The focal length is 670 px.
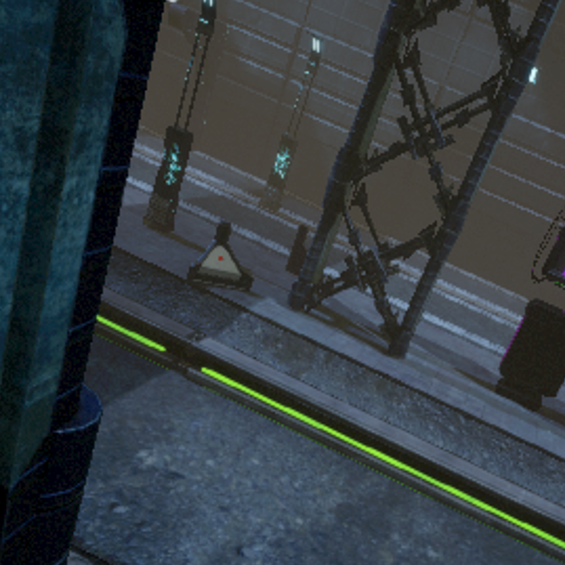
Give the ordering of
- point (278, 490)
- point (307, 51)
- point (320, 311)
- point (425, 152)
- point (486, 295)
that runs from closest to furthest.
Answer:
1. point (278, 490)
2. point (425, 152)
3. point (320, 311)
4. point (486, 295)
5. point (307, 51)

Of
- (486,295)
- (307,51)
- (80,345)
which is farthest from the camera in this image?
(307,51)

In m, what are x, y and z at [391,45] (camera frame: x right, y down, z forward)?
(2.20, -4.46, 14.17)

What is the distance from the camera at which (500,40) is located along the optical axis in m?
13.5

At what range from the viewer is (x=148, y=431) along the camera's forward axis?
11162 millimetres

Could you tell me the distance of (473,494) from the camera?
11901mm

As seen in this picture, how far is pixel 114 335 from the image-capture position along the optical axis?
1379 centimetres

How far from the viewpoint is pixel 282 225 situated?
23.5 m

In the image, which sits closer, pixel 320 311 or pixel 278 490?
pixel 278 490

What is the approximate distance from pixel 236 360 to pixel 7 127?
11.7 meters

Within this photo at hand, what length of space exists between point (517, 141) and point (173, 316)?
55.2 feet

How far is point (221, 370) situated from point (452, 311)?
32.4 ft

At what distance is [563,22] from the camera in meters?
25.2

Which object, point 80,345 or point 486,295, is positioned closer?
point 80,345

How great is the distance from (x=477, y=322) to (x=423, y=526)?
10.8 meters

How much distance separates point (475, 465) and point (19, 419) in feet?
37.7

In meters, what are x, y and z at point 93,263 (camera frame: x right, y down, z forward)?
(-0.56, -0.04, 2.14)

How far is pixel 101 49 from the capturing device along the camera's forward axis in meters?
1.82

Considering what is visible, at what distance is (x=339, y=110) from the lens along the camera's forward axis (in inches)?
1117

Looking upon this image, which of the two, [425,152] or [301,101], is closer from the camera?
[425,152]

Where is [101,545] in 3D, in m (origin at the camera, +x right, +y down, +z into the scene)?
(-2.31, 3.37, 8.35)

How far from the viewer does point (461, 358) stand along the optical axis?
16.8 m

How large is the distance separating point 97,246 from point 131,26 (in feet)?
1.98
